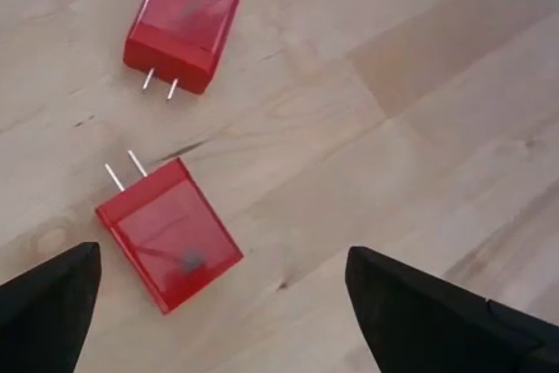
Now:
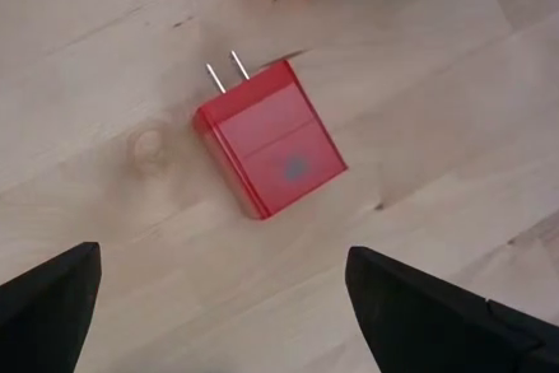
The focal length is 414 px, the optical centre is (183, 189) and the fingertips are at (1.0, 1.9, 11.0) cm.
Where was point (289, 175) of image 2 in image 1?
[187, 268]
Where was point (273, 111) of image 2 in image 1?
[168, 207]
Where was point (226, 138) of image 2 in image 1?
[125, 235]
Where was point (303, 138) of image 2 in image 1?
[198, 231]
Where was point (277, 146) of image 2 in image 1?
[174, 241]
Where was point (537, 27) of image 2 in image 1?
[407, 112]
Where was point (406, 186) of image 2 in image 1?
[308, 263]
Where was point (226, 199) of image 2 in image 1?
[131, 294]
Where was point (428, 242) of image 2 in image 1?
[331, 317]
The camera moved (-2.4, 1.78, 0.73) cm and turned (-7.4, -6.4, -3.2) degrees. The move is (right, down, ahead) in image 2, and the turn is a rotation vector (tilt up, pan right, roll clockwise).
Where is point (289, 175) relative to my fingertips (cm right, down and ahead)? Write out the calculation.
Match in image 1: (187, 268)
Lens distortion: small
Corrected for the turn = (187, 268) rotated by (7.4, 6.4, 3.2) degrees = (230, 215)
Shift in x = 230 - 289 = -59 px
Pixels from centre = 230 - 183 = 47 px
Depth = (focal length · move right - pixels from centre · move ahead) / shift = (414 · (-2.4) - 47 · 0.73) / (-59) = (-993.6 - 34.31) / (-59) = -1027.91 / (-59) = 17.4 cm
Right of the camera = (x - centre x) · depth / focal length = (289 - 183) · 17.4 / 414 = 4.5 cm
Down from the camera = (y - centre y) · depth / focal length = (175 - 189) · 17.4 / 414 = -0.6 cm
Offset = (right, down, depth) - fingertips = (4.5, -0.6, 17.4) - (1.0, 1.9, 11.0) = (3.5, -2.5, 6.4) cm
Between the fingers? no
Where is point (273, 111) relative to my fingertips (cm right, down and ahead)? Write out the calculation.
Match in image 1: (168, 207)
Lens distortion: small
Corrected for the turn = (168, 207) rotated by (7.4, 6.4, 3.2) degrees = (215, 154)
Shift in x = 215 - 273 = -58 px
Pixels from centre = 215 - 183 = 32 px
Depth = (focal length · move right - pixels from centre · move ahead) / shift = (414 · (-2.4) - 32 · 0.73) / (-58) = (-993.6 - 23.36) / (-58) = -1016.96 / (-58) = 17.5 cm
Right of the camera = (x - centre x) · depth / focal length = (273 - 183) · 17.5 / 414 = 3.8 cm
Down from the camera = (y - centre y) · depth / focal length = (111 - 189) · 17.5 / 414 = -3.3 cm
Offset = (right, down, depth) - fingertips = (3.8, -3.3, 17.5) - (1.0, 1.9, 11.0) = (2.8, -5.2, 6.5) cm
Between the fingers? no
